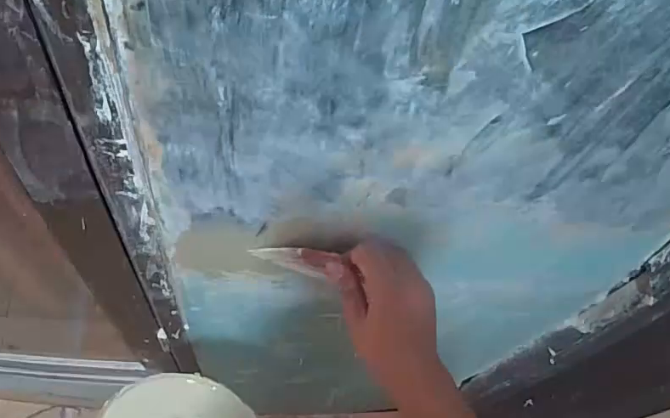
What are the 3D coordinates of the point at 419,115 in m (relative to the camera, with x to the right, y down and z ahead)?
(0.058, -0.062, 0.346)

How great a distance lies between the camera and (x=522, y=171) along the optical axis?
0.41 meters

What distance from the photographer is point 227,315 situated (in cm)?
64.4

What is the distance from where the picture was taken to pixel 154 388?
1.318ft

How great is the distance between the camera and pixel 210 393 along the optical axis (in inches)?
16.02

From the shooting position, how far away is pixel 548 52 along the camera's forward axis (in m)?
0.30

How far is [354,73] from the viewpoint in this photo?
12.13 inches

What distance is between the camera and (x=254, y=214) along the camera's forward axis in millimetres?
441

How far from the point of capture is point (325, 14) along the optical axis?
0.27 m

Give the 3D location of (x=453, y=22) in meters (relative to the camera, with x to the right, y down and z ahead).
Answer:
(0.070, -0.103, 0.276)

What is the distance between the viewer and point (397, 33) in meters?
0.28

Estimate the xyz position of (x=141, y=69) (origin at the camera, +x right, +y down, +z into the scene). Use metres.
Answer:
(-0.110, -0.084, 0.285)
